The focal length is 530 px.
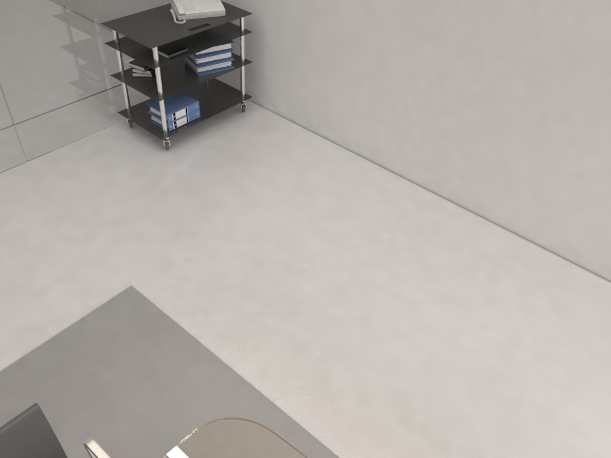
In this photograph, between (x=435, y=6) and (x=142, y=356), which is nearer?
(x=142, y=356)

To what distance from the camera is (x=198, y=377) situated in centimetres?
270

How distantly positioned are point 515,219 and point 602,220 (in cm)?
55

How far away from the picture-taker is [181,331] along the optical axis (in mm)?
2905

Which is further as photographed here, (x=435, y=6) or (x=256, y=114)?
(x=256, y=114)

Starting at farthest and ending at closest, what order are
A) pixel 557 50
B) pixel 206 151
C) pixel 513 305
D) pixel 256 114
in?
pixel 256 114
pixel 206 151
pixel 513 305
pixel 557 50

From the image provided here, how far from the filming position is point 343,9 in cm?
373

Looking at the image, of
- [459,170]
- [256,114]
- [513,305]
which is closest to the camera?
[513,305]

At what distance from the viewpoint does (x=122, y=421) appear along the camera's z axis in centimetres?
250

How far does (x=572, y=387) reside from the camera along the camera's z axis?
9.24 feet

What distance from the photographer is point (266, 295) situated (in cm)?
314

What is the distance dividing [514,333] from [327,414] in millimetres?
1233

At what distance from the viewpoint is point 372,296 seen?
10.5ft

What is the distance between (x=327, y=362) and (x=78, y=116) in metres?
2.76

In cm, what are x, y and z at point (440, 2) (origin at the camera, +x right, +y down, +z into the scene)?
(83, -139, 326)

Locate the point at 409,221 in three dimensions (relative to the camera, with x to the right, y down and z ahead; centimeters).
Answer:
(73, -5, 374)

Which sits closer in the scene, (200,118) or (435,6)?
(435,6)

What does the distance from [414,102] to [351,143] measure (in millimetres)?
726

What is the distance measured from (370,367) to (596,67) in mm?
2033

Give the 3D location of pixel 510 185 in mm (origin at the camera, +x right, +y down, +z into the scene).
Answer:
(1379, -295, 3559)

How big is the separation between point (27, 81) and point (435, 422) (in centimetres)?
339

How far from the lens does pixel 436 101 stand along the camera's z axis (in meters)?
3.61

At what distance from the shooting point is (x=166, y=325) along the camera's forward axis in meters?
2.92
